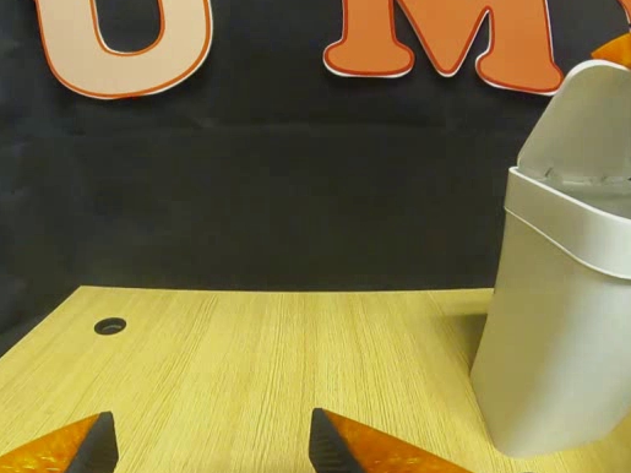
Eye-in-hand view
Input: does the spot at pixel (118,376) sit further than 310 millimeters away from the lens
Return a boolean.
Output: true
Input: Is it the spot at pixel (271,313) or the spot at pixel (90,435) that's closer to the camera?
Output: the spot at pixel (90,435)
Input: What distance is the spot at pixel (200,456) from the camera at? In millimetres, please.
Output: 319 millimeters
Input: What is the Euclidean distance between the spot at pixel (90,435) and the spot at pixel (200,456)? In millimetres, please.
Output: 275 millimeters
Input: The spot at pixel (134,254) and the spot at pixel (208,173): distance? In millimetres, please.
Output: 202 millimeters
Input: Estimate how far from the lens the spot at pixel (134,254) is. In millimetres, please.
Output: 571 millimeters
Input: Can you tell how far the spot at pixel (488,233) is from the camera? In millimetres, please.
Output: 593 millimeters
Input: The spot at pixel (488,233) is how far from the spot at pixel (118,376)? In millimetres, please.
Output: 591 millimeters
